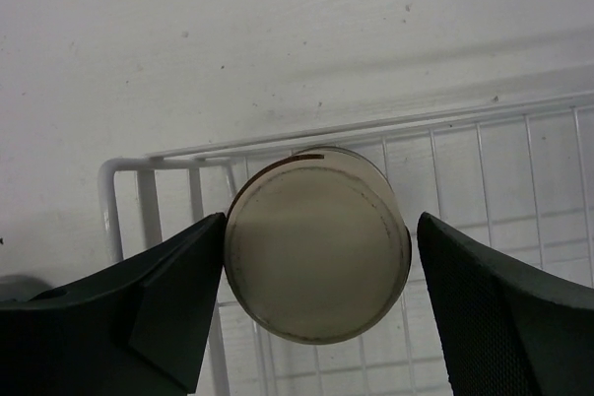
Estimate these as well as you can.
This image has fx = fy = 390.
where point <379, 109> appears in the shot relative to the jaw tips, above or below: above
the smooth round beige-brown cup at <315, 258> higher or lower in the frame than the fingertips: lower
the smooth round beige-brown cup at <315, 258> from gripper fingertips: 24 mm
